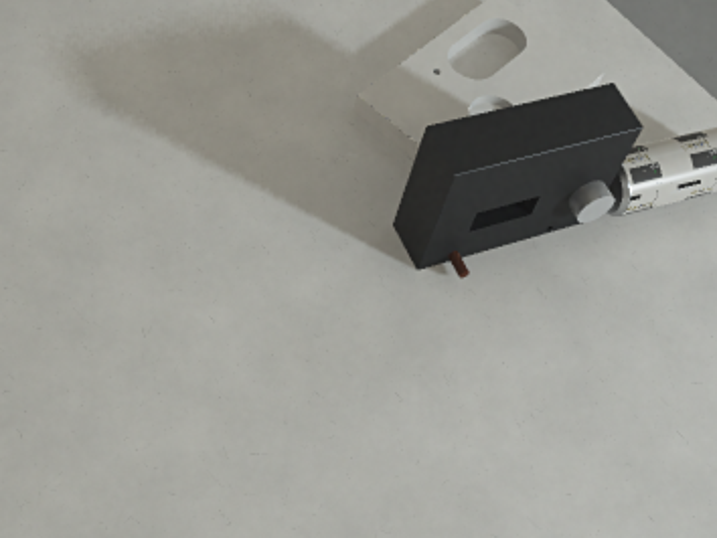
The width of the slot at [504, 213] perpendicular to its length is 0.024 m.
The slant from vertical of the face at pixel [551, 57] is 90 deg.
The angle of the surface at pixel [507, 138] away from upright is 90 deg.
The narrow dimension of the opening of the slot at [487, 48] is 0.045 m.
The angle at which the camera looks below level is 55 deg.
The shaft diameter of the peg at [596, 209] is 0.033 m.
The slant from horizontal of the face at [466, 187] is 90 deg.
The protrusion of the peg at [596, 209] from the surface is 0.016 m.
